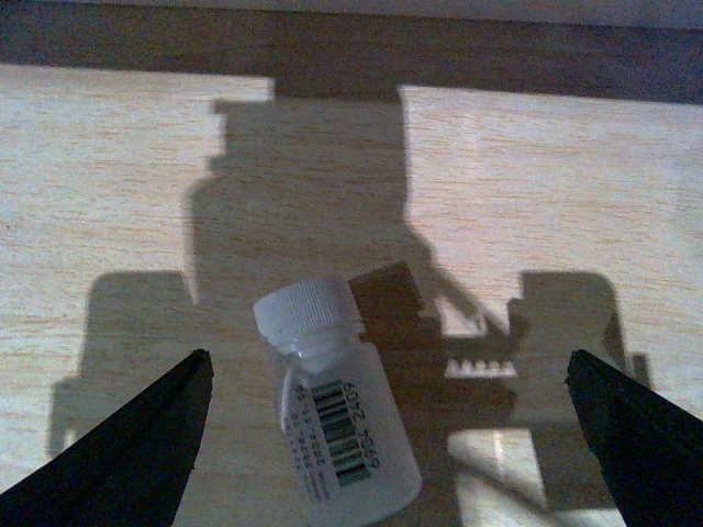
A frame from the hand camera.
Operator: Should you shift left or right to be lined up with the medicine bottle seen at column 335, row 417? Tell me briefly.
Robot: Hmm, left.
Operator: what depth is the medicine bottle seen at column 335, row 417 at
(in centimeters) Tell me briefly.
Robot: Looks like 9.7 centimetres.
